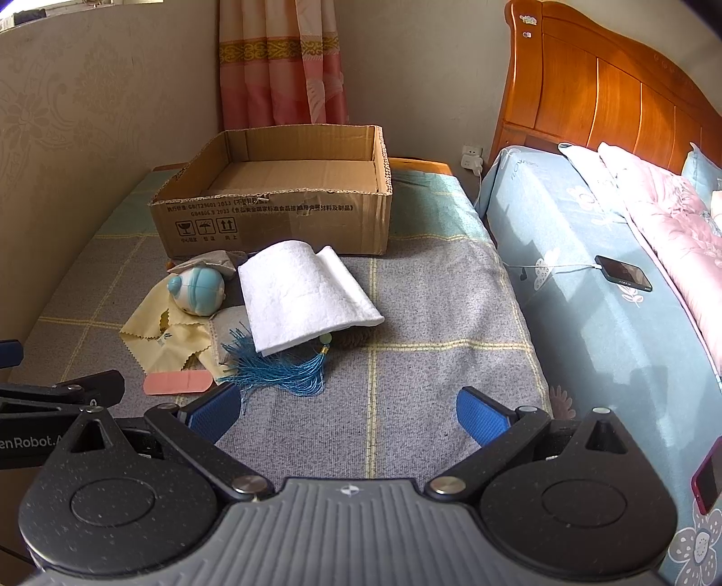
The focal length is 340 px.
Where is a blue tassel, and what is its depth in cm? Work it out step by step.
Position in the image: (256, 371)
Opposite edges: (235, 370), (322, 375)
Apparent size = sqrt((322 - 235)^2 + (375 - 370)^2) = 87 px
Real size ≈ 7.0 cm
Distance = focal length * real size / apparent size = 340 * 7.0 / 87 = 27.4 cm
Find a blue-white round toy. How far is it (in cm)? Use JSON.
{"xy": [196, 290], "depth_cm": 27.0}
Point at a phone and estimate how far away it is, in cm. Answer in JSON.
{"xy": [620, 273], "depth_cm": 53.7}
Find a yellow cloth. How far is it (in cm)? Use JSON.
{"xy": [161, 336], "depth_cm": 27.7}
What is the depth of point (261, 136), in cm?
47.4
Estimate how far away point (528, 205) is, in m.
0.847
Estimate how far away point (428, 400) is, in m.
0.246
